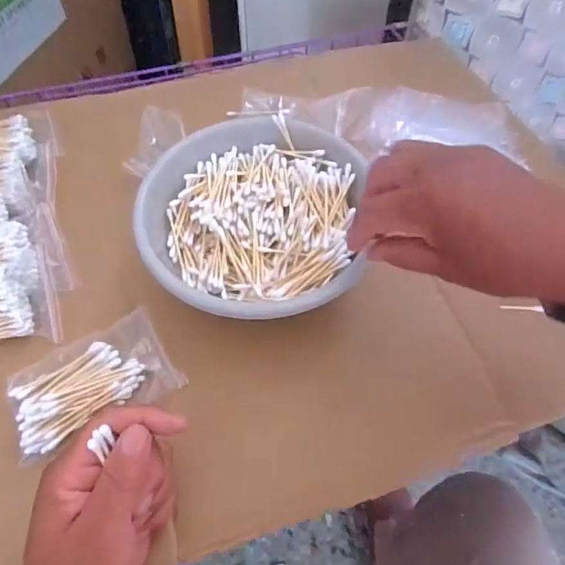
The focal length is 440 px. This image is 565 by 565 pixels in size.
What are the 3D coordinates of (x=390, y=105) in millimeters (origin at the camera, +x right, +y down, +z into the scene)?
(119, -195, 481)

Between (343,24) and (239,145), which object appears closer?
(239,145)

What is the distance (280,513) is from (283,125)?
12.56 inches

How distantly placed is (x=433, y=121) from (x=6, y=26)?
0.816 meters

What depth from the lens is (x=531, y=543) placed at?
403 mm

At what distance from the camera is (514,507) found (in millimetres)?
420

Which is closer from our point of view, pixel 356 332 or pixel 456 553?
pixel 356 332

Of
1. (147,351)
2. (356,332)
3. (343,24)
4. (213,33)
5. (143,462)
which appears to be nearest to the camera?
(143,462)

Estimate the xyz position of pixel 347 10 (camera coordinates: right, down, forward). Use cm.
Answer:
(14.3, -60.0, 96.3)

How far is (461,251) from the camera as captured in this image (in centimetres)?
23.5

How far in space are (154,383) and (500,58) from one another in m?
0.632

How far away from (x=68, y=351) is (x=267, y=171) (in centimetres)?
22.0

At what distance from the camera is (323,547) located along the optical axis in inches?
31.64

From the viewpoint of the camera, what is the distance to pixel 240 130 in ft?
1.293

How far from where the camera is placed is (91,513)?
23.1cm

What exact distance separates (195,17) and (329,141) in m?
0.990

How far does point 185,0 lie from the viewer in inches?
43.62

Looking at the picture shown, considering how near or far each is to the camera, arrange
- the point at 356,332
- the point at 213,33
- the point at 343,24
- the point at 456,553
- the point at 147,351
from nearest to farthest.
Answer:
1. the point at 147,351
2. the point at 356,332
3. the point at 456,553
4. the point at 343,24
5. the point at 213,33

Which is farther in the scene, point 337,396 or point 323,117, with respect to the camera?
point 323,117

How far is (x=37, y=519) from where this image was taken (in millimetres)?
225

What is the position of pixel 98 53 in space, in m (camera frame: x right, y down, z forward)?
(-0.453, -0.564, 1.073)

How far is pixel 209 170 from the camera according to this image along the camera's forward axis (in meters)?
0.385

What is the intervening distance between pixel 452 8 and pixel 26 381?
66.4 centimetres
